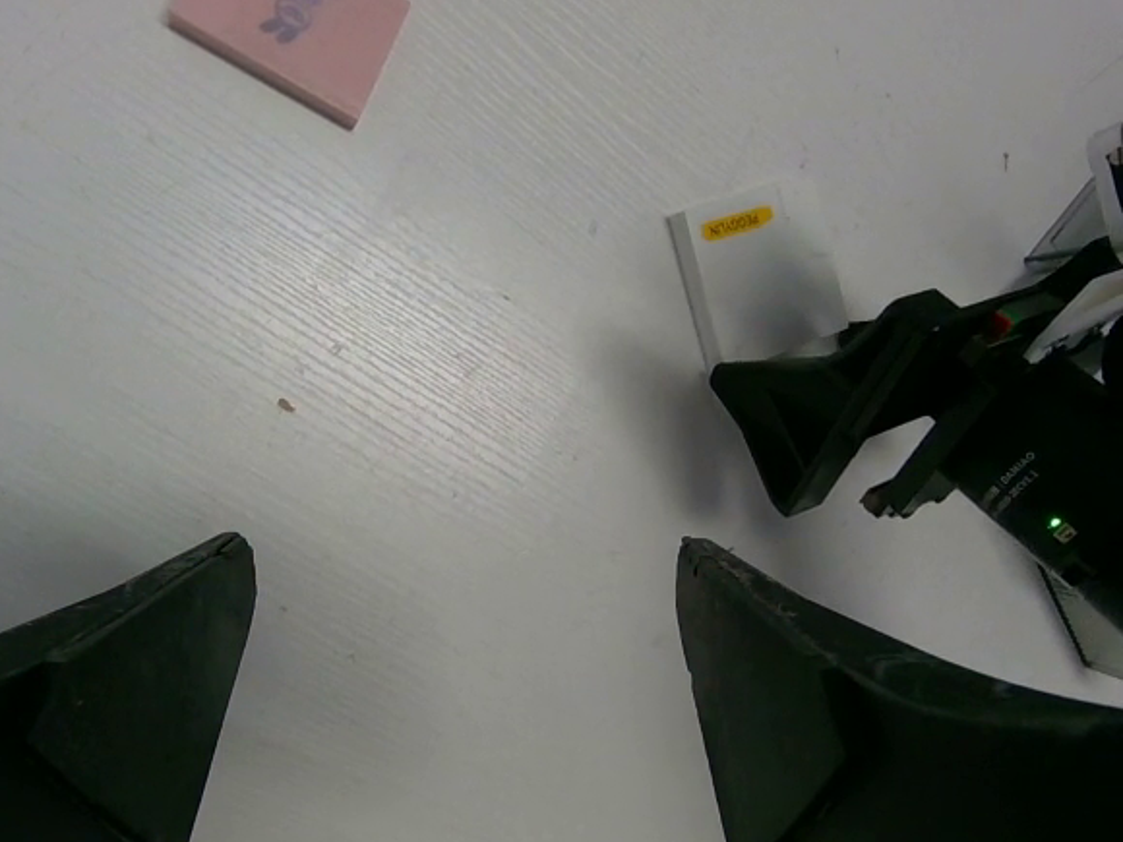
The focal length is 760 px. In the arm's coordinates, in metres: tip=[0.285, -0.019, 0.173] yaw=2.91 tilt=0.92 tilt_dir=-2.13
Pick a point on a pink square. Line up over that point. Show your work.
Pink square: at (320, 49)
Spot straight below the gripper: (321, 500)
Offset right in the picture ≈ -0.002 m
Offset up in the picture ≈ 0.171 m
Picture right, in the arm's axes = (cos(yaw), sin(yaw)) = (cos(2.91), sin(2.91)) = (-0.973, 0.230)
Picture up, in the arm's axes = (-sin(yaw), cos(yaw)) = (-0.230, -0.973)
Move = offset right × picture right + offset up × picture up = -0.002 × (-0.973, 0.230) + 0.171 × (-0.230, -0.973) = (-0.037, -0.167) m
Target = tip + move = (0.285, -0.019) + (-0.037, -0.167) = (0.248, -0.186) m
Distance to move = √((-0.037)² + (-0.167)²) = 0.171 m
Lined up before moving (within 0.02 m)? 0.171 ≥ 0.02, so no
